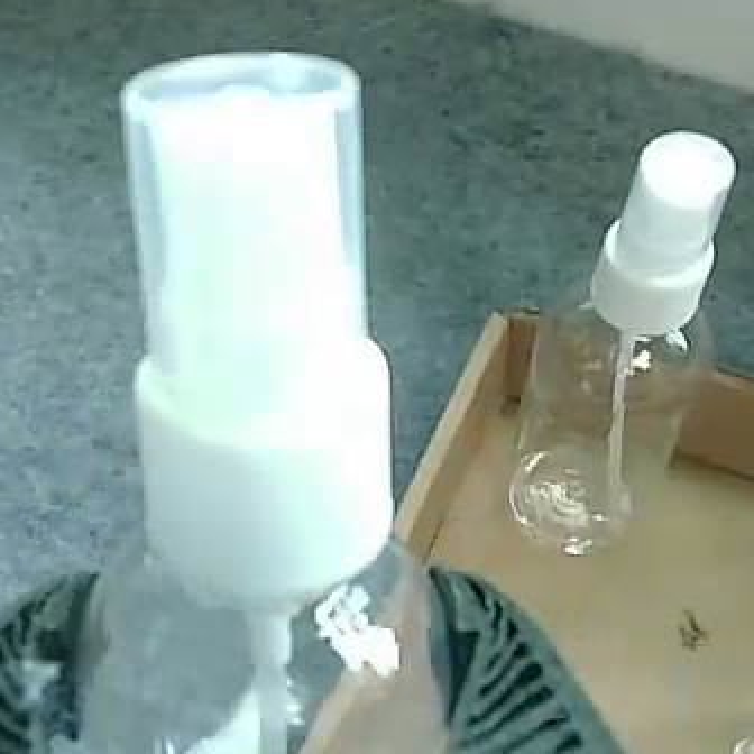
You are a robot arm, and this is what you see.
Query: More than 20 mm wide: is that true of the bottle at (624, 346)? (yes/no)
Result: yes
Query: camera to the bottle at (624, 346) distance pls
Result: approx. 228 mm
